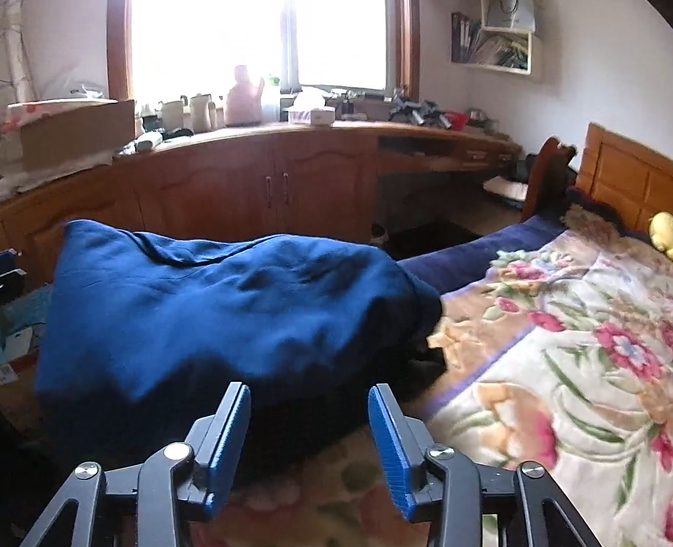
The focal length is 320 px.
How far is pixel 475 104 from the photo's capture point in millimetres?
1501

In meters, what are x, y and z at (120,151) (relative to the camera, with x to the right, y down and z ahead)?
(-0.504, -0.306, 0.602)

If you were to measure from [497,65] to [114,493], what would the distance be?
1.975 metres

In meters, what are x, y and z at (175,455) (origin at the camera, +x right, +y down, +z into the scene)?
(-0.040, 0.045, 0.063)

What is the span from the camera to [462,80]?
149.4cm

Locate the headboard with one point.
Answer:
(647, 181)

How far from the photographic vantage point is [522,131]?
136.3 centimetres

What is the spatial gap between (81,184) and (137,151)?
0.159 metres

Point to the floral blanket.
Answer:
(570, 372)

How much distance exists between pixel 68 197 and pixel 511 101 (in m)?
1.895

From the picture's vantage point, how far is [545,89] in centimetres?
118.7

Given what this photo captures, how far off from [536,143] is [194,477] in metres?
1.816

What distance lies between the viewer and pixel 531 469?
60 millimetres

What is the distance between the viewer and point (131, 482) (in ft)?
0.183

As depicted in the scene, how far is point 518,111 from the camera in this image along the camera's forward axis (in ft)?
4.410

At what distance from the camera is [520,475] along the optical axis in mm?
60
